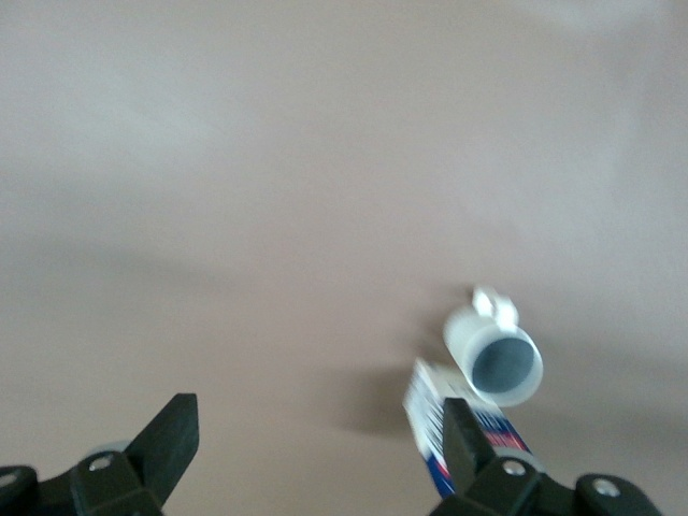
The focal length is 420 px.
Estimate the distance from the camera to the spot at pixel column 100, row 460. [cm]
about 10.2 cm
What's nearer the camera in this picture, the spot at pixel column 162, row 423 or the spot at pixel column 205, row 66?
the spot at pixel column 162, row 423
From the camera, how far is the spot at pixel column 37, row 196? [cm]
about 49.6 cm
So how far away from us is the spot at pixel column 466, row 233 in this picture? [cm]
about 51.6 cm
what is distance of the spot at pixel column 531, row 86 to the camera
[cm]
about 48.8 cm
